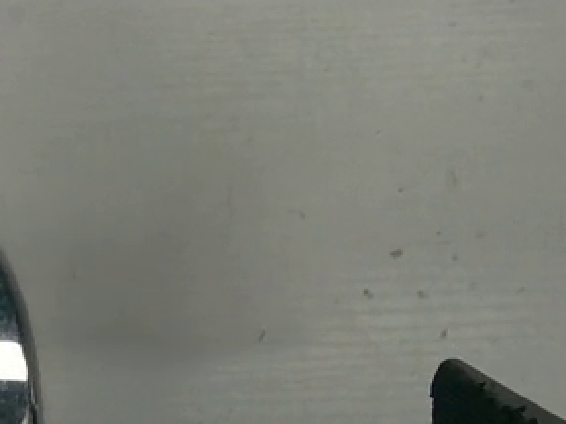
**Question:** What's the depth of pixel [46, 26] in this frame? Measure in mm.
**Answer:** 228

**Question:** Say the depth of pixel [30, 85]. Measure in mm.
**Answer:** 228

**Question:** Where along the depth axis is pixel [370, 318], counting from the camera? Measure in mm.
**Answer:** 248

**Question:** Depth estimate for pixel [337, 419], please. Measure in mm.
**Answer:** 248

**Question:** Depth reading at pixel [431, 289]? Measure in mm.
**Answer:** 250

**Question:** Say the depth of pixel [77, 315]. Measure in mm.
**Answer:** 234

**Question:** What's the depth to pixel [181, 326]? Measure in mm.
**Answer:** 239

